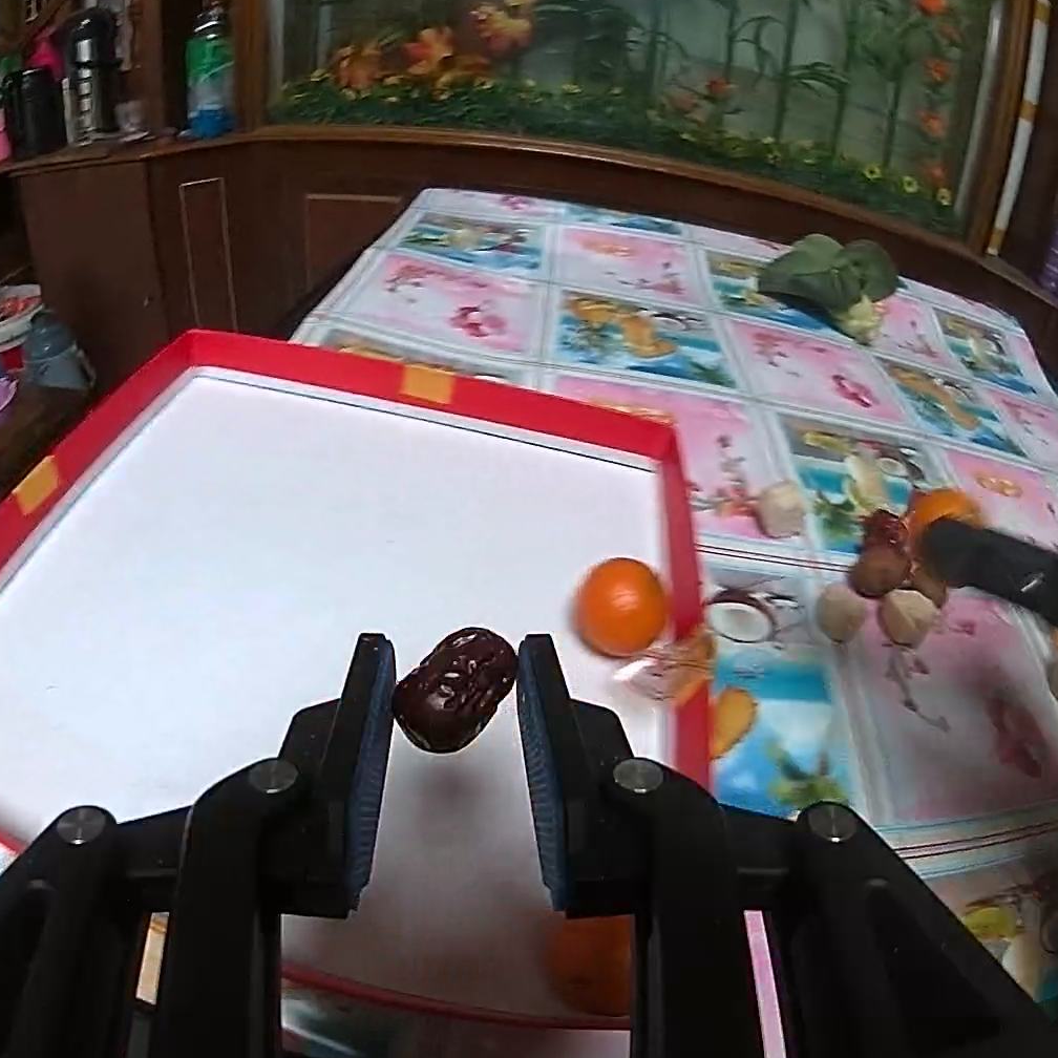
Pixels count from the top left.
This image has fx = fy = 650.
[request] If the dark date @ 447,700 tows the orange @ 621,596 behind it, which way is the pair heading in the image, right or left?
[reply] Left.
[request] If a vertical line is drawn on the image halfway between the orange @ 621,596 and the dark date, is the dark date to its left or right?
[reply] Left.
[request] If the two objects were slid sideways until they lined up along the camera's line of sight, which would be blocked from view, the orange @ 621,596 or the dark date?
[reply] The orange.
